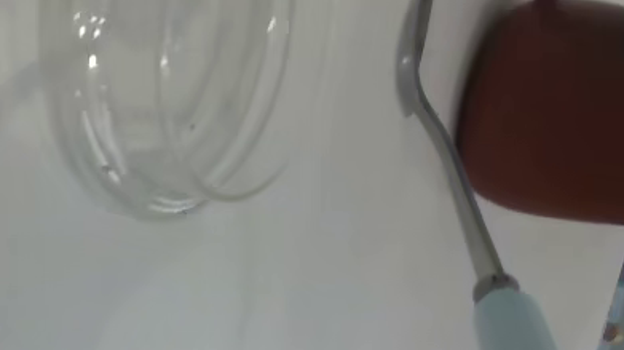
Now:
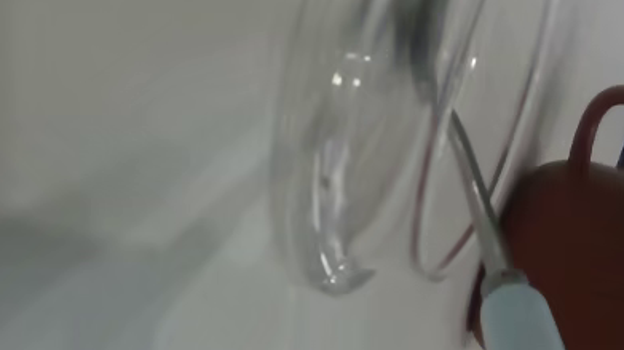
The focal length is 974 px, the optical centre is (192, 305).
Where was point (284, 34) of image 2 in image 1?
out of view
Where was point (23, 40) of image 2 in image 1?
out of view
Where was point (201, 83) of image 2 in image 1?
out of view
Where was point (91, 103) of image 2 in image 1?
out of view
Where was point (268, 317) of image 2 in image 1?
[125, 174]
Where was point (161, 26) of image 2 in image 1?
out of view
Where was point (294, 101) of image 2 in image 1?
out of view
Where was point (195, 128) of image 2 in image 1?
out of view
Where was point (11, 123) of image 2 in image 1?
out of view
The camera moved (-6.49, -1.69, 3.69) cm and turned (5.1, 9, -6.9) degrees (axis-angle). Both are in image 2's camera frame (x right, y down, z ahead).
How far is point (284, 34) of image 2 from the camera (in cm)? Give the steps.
Match in image 1: out of view, so can't triangulate
Depth ≈ 15.1 cm
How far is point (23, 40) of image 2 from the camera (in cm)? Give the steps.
Match in image 1: out of view, so can't triangulate
Depth ≈ 9.8 cm
